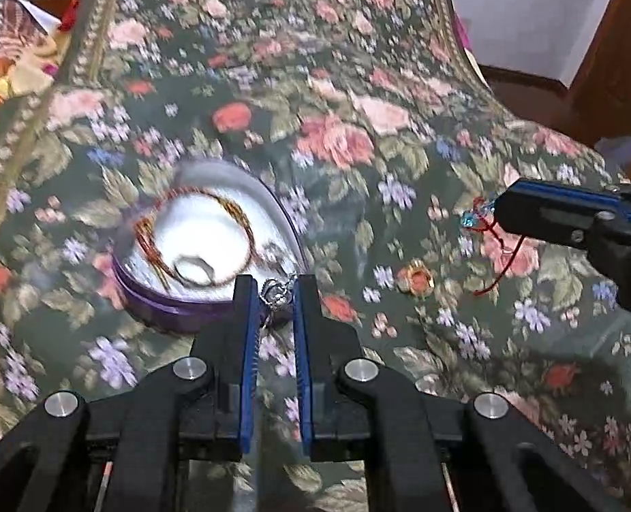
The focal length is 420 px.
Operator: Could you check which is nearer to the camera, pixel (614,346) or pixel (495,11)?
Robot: pixel (614,346)
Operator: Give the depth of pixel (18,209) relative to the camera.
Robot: roughly 8.3 in
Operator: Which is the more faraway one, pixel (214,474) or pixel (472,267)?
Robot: pixel (472,267)
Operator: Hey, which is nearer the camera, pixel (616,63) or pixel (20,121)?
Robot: pixel (20,121)
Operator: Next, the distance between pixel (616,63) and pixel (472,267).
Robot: roughly 82.3 in
